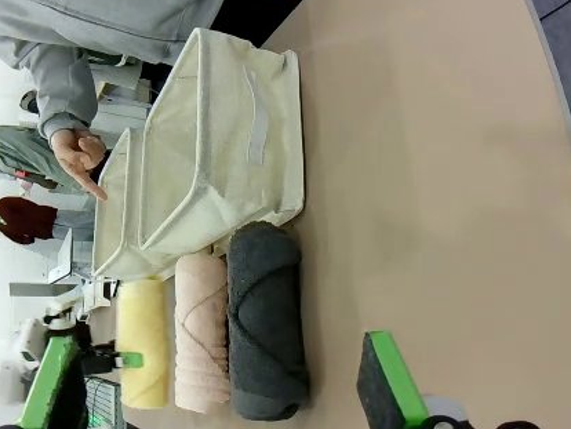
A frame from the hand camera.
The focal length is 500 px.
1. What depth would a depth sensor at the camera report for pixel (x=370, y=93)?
19.0 inches
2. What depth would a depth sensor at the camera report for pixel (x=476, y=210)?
14.0 inches
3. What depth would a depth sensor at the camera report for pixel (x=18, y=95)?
198.8 inches
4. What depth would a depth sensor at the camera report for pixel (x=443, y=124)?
15.5 inches
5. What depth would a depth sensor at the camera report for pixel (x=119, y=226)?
39.5 inches
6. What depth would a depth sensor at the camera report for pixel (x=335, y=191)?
20.2 inches
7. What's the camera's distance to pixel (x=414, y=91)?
16.8 inches
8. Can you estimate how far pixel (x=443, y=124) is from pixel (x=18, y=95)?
227.2 inches
